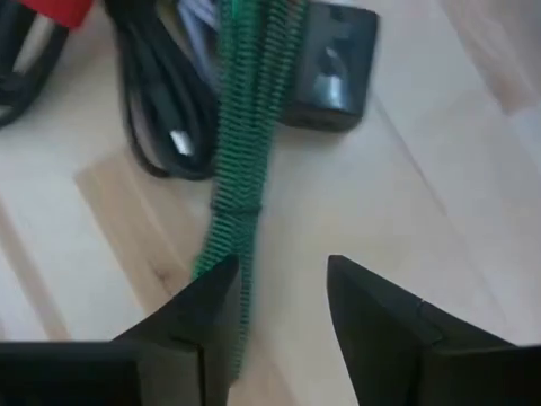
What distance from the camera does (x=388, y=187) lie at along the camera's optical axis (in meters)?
0.161

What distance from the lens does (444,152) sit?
0.162 m

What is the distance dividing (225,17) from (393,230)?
108 millimetres

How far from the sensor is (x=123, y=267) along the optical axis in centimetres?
15.7

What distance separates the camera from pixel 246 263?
0.135 m

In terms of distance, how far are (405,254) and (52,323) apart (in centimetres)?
15.7

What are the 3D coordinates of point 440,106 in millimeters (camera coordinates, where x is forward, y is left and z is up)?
(163, -74, 42)

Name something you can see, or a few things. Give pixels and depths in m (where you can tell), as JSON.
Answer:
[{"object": "black adapter", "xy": [333, 68], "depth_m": 0.130}, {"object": "green braided cord", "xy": [244, 147]}]

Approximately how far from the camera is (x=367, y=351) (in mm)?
80

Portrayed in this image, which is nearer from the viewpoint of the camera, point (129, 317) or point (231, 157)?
point (231, 157)

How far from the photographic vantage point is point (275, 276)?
0.520ft

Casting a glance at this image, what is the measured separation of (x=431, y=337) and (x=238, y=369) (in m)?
0.112

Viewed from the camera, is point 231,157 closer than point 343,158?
Yes

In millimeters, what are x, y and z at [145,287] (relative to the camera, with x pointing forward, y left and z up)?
(157, 54, -37)

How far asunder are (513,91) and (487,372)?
15.7cm

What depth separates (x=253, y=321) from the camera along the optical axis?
6.21 inches

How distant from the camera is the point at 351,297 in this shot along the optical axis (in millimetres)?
88
